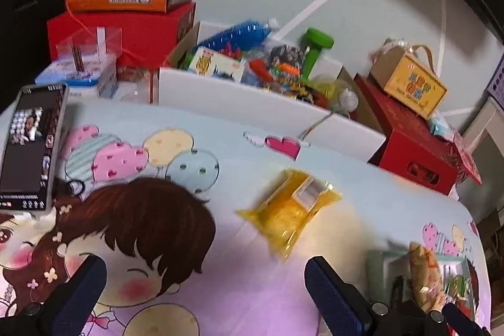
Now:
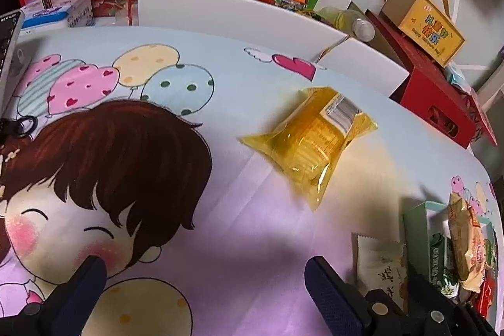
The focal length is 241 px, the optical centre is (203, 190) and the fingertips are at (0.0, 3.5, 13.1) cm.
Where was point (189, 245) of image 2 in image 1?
[199, 283]
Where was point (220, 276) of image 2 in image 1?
[218, 304]
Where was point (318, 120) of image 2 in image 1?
[290, 200]
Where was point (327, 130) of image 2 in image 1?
[296, 207]
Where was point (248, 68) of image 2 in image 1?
[245, 153]
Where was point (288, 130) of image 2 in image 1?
[268, 209]
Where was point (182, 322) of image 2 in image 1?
[192, 333]
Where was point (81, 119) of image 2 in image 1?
[122, 190]
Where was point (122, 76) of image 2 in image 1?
[151, 157]
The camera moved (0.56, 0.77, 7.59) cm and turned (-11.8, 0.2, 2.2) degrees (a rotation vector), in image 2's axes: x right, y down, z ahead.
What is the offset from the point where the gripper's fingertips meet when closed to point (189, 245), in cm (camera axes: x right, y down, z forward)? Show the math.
Match in image 1: (199, 283)
Lens distortion: too large to triangulate
Estimated depth ≈ 13.7 cm
Right of the camera = (x - centre x) * depth / focal length = (189 - 203) * 13.7 / 241 = -0.8 cm
Down from the camera = (y - centre y) * depth / focal length = (245 - 190) * 13.7 / 241 = 3.1 cm
Offset = (right, down, depth) - fingertips = (-0.8, 3.1, 13.7) - (0.0, 3.5, 13.1) = (-0.8, -0.4, 0.6) cm
If I closed now, would that point be between the fingertips? maybe
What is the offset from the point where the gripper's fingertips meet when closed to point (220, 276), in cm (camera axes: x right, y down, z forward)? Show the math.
Match in image 1: (218, 304)
Lens distortion: too large to triangulate
Estimated depth ≈ 13.3 cm
Right of the camera ≈ 0.9 cm
Down from the camera ≈ 5.0 cm
Offset = (right, down, depth) - fingertips = (0.9, 5.0, 13.3) - (0.0, 3.5, 13.1) = (0.9, 1.5, 0.2) cm
If I closed now, would that point be between the fingertips? maybe
